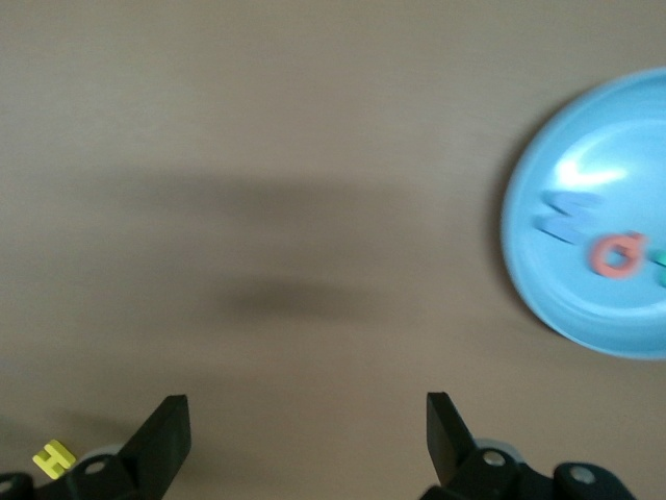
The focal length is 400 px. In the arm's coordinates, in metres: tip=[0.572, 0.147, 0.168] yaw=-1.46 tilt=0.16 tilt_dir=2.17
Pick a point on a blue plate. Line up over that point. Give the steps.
Blue plate: at (584, 216)
Where the gripper would land: (349, 284)
Offset right in the image ≈ 0.174 m
Offset up in the image ≈ 0.056 m
Image right, in the arm's axes = (cos(yaw), sin(yaw)) = (cos(-1.46), sin(-1.46)) = (0.111, -0.994)
Image up, in the arm's axes = (-sin(yaw), cos(yaw)) = (0.994, 0.111)
Move = offset right × image right + offset up × image up = 0.174 × (0.111, -0.994) + 0.056 × (0.994, 0.111) = (0.075, -0.167) m
Goal = tip + move = (0.572, 0.147) + (0.075, -0.167) = (0.647, -0.020) m
Length of the move = √(0.075² + (-0.167)²) = 0.183 m
Lined up already (within 0.02 m)? 0.183 ≥ 0.02, so no
